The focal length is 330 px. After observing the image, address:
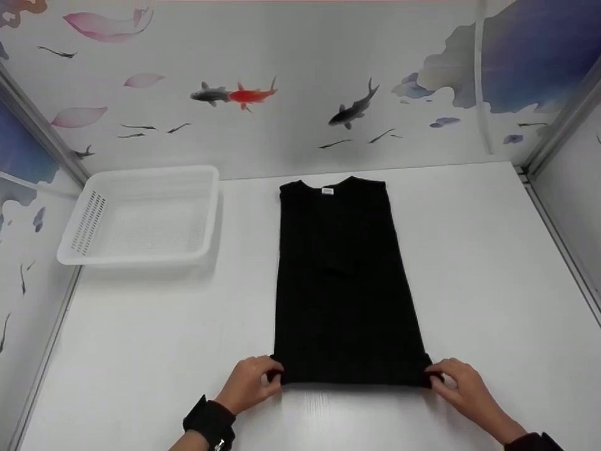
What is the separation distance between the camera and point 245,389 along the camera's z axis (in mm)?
521

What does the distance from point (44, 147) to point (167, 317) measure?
50.1 centimetres

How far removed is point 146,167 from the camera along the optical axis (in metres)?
0.841

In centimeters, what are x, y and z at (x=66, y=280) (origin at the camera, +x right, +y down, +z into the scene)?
(-60.8, 14.1, 81.1)

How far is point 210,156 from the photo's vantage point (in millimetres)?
840

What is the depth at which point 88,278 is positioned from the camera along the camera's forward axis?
0.782m

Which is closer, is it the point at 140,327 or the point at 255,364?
the point at 255,364

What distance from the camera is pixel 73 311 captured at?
0.726 m

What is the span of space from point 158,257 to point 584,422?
880 millimetres

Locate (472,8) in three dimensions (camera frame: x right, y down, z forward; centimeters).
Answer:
(29.9, -38.2, 61.3)

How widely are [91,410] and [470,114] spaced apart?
40.26 inches

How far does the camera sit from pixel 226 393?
525 mm

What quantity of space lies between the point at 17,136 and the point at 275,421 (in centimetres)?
79.7

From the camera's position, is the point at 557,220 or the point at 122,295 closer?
the point at 122,295

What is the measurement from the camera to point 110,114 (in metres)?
0.740

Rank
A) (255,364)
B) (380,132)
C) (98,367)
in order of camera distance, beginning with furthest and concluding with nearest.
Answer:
(380,132), (98,367), (255,364)

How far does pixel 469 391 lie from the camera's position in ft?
1.722

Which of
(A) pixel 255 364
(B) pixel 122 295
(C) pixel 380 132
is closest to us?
(A) pixel 255 364

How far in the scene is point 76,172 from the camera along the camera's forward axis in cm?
82.0

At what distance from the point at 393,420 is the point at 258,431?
0.782ft

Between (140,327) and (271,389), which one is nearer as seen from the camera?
(271,389)

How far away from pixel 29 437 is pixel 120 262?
0.382 m

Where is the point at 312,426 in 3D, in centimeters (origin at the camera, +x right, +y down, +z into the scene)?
(1.9, 35.2, 58.9)
